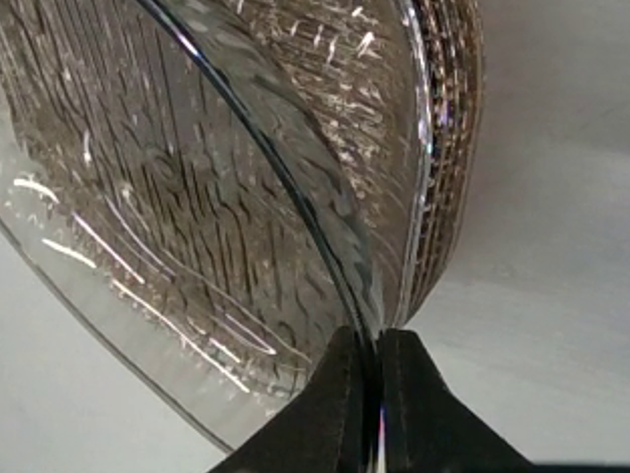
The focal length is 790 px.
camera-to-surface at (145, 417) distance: 0.365 m
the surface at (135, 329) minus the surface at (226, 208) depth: 0.033 m
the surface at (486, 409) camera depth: 0.236 m
